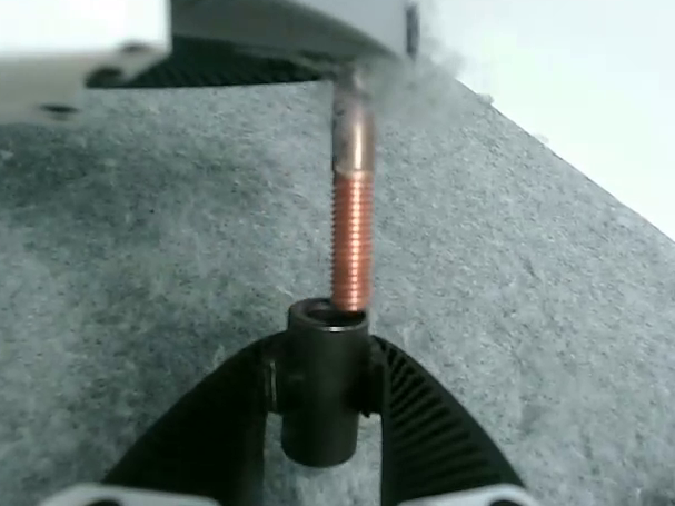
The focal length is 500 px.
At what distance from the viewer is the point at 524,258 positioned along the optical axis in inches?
12.04

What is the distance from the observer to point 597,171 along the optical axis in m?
0.406

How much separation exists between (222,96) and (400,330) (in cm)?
18.3

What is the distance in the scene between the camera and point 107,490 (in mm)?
72

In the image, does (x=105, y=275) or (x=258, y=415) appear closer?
(x=258, y=415)

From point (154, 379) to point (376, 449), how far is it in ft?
0.285

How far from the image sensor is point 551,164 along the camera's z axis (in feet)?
1.330

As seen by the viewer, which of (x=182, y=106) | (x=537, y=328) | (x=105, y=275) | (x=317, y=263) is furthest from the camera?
(x=182, y=106)

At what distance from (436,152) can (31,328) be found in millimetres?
268

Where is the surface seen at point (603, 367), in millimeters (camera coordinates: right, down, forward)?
(141, 61, 265)

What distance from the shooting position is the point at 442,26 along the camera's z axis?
0.453 meters

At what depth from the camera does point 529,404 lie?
23.2 cm

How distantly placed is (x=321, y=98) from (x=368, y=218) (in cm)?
25.8

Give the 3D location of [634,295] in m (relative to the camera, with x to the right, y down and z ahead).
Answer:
(0.191, 0.027, 0.319)

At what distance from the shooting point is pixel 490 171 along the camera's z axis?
14.33 inches

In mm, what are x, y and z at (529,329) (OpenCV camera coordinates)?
(103, 41, 265)

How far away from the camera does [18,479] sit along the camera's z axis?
5.94 inches

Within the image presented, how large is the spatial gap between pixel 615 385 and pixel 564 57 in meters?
0.264

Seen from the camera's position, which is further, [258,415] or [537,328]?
[537,328]

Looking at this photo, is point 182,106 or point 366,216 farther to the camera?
point 182,106

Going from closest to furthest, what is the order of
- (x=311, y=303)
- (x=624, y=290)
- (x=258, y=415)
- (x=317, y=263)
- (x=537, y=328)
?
(x=258, y=415) → (x=311, y=303) → (x=317, y=263) → (x=537, y=328) → (x=624, y=290)

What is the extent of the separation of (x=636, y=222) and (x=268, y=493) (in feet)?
1.146

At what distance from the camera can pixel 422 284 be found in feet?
0.855
